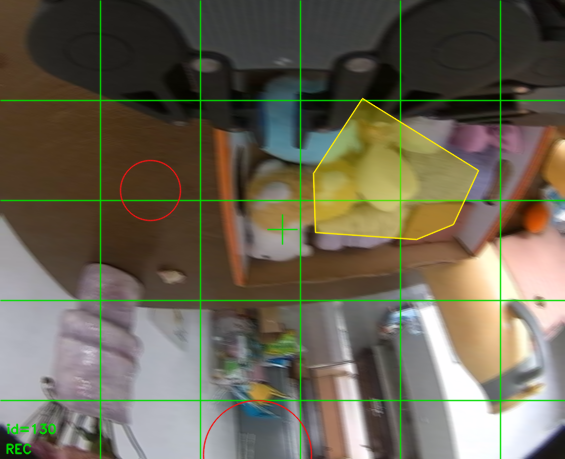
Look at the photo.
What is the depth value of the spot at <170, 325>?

roughly 996 mm

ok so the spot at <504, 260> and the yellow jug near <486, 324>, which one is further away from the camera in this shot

the spot at <504, 260>

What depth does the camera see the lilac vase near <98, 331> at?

roughly 257 mm

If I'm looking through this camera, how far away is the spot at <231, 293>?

roughly 410 mm

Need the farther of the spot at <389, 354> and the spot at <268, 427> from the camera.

the spot at <389, 354>

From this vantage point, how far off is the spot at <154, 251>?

roughly 325 mm

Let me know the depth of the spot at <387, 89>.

roughly 69 mm

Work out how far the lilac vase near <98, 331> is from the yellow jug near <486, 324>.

roughly 524 mm

